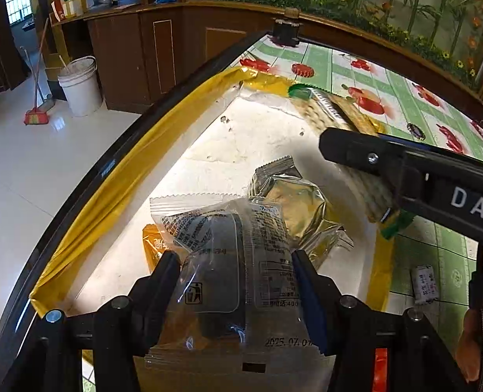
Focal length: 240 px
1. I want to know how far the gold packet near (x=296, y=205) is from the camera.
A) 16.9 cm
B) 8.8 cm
A)
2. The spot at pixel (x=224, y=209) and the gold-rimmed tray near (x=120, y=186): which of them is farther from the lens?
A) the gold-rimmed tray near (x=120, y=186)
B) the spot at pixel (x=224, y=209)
A)
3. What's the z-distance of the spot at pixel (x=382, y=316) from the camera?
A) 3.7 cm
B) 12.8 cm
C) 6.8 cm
C)
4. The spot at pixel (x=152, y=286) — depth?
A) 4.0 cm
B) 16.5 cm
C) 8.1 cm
C)
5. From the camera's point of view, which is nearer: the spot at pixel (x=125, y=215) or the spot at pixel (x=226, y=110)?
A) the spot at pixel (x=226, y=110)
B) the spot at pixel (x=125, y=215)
B)
